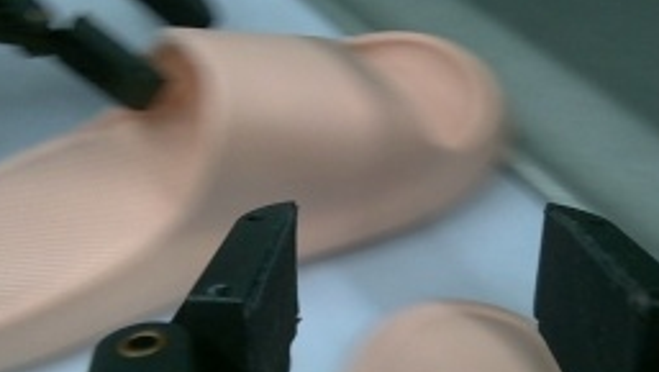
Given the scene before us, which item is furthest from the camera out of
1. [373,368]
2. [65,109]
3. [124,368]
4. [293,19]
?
[293,19]

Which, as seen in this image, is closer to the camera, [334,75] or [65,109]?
[334,75]

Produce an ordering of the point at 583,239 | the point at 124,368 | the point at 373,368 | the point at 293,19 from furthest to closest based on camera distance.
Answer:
the point at 293,19
the point at 373,368
the point at 583,239
the point at 124,368

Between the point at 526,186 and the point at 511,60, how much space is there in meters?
0.087

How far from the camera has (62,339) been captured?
8.25 inches

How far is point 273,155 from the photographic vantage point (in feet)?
0.634

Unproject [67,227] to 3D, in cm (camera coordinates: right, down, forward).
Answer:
(-10.1, 1.6, 22.2)

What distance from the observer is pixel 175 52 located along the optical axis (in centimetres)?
21.5

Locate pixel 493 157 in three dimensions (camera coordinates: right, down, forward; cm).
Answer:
(7.1, -1.2, 23.8)

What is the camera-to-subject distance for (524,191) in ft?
0.810

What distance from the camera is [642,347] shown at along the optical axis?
0.220 ft

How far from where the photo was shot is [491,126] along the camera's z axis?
0.227 m

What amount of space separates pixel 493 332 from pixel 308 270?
0.279 feet

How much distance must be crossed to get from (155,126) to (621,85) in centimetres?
23.0

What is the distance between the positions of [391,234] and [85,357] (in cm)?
13.0

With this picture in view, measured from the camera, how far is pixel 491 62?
301mm

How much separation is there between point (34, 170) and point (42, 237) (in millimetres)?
35

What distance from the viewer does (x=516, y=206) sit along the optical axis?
243mm

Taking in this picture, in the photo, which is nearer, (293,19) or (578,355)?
(578,355)

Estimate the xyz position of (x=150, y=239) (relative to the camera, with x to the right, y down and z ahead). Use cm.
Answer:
(-6.4, 2.0, 20.4)

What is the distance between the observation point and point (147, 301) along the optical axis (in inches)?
8.41

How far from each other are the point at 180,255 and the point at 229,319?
0.472 feet

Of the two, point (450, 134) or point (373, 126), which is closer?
point (373, 126)
